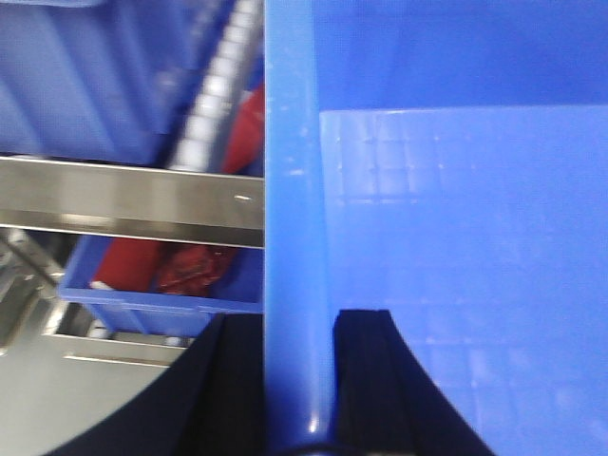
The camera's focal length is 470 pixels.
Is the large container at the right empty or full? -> The part of it in view looks empty.
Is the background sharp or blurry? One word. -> Blurry
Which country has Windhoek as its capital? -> Namibia
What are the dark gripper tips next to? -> They are at the rim of the large blue container.
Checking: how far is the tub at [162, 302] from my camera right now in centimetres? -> 79 cm
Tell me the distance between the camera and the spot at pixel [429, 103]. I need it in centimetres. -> 32 cm
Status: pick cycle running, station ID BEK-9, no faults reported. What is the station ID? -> BEK-9
